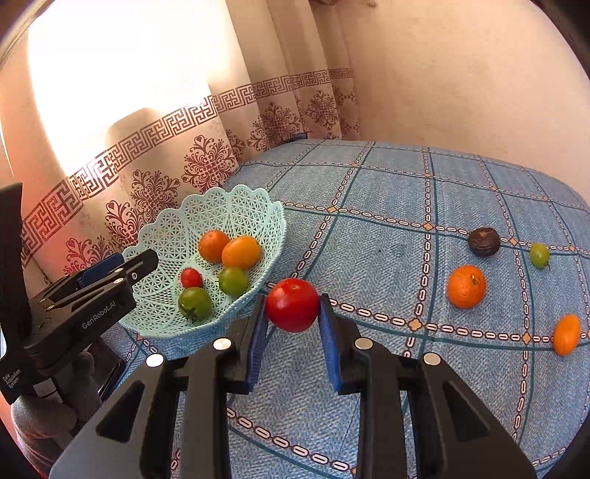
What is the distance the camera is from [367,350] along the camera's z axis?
71 millimetres

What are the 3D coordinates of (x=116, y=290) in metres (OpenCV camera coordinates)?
(-0.103, 0.027, 0.102)

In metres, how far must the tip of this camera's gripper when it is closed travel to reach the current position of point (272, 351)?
0.072

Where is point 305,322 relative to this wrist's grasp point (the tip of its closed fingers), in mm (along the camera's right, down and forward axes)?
(5, 3, -20)

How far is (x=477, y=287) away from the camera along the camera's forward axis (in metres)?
0.140

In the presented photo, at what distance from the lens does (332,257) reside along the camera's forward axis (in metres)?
0.237

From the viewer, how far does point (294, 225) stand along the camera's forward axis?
28.8 cm

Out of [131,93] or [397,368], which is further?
[131,93]

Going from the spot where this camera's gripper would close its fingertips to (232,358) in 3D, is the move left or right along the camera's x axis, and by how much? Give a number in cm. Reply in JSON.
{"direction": "left", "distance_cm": 2.3}

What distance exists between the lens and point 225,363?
0.228 ft

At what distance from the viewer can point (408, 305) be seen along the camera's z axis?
17.8cm

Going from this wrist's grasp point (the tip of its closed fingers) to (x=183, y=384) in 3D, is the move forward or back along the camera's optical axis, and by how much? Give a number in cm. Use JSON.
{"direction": "back", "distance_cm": 6.7}

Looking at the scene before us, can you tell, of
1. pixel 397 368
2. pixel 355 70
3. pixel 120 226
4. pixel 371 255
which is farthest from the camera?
pixel 355 70

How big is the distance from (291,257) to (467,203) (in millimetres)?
254

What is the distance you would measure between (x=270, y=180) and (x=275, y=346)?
288 mm

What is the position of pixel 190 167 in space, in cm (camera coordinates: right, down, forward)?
(-21.0, -15.4, 41.4)

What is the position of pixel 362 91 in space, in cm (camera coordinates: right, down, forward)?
(32.4, -70.5, 85.2)

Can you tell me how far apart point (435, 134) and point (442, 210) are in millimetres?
850

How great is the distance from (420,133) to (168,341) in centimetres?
113.9

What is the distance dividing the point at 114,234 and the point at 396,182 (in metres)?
0.444

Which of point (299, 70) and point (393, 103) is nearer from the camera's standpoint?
point (299, 70)

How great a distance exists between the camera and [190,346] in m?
0.190

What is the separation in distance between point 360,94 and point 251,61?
0.639 metres

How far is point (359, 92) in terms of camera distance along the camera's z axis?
33.96 inches

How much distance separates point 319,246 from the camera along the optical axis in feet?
0.827

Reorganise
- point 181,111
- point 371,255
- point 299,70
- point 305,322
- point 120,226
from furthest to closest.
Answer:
point 299,70
point 181,111
point 120,226
point 371,255
point 305,322

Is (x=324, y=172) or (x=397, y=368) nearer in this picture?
(x=397, y=368)
